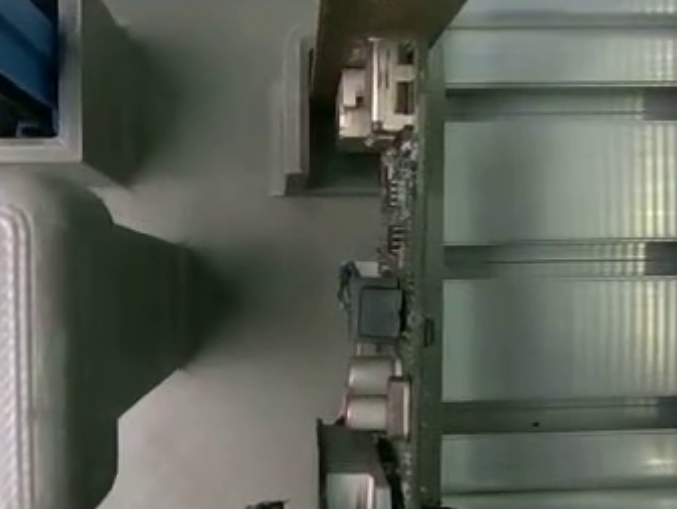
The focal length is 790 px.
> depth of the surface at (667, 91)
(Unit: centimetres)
20.3 centimetres
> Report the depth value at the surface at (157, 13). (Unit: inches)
7.6 inches
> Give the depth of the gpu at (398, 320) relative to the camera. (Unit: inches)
5.0 inches
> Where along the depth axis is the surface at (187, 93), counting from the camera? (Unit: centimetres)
19.4 centimetres
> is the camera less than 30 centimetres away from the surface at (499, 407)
yes
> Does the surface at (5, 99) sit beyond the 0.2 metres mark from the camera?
no
